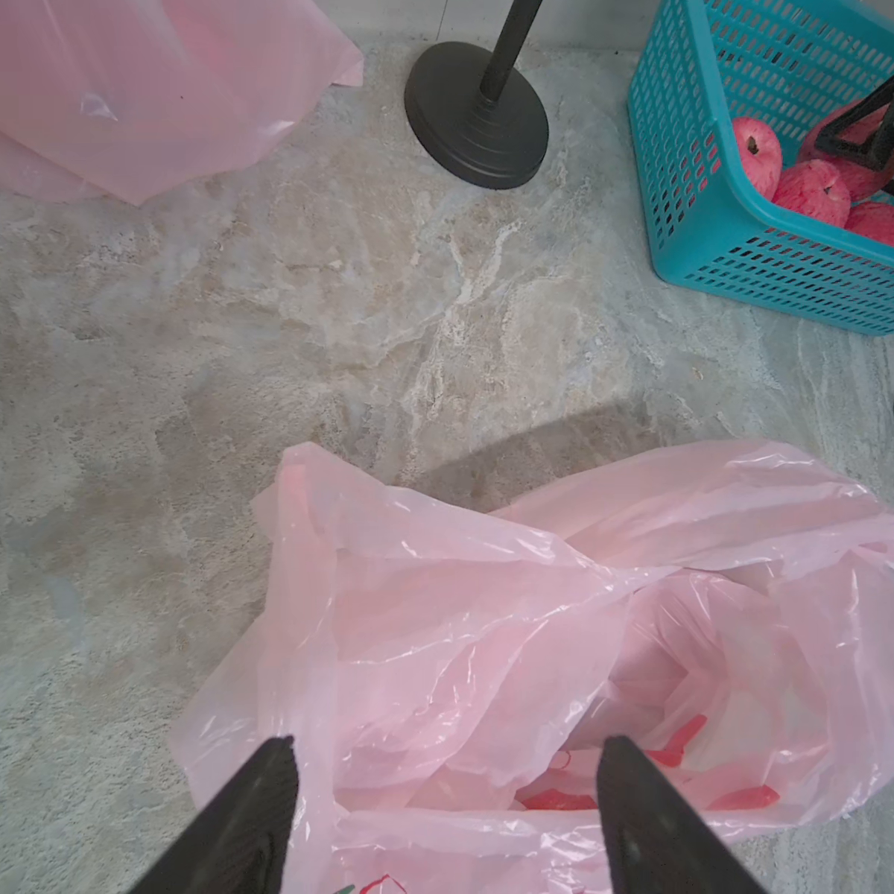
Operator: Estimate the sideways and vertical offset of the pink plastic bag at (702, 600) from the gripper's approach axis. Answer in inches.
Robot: 5.7 inches to the right, 4.3 inches down
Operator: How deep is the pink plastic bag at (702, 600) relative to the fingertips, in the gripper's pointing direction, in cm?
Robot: roughly 16.3 centimeters
